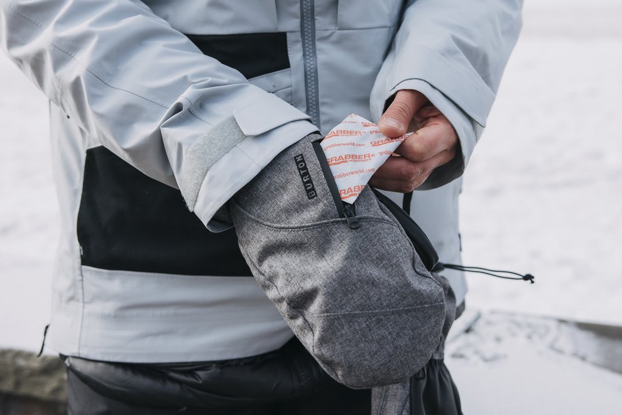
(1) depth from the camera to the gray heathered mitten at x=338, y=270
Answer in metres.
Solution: roughly 0.865 metres
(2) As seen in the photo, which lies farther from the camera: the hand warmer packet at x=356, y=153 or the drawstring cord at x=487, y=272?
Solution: the drawstring cord
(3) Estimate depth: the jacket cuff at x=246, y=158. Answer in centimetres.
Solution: roughly 89.6 centimetres
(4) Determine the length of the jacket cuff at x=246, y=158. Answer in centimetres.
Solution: roughly 12.8 centimetres
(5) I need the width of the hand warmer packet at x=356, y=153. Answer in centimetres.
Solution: roughly 5.7 centimetres
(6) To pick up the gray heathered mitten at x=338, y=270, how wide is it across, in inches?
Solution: roughly 5.1 inches
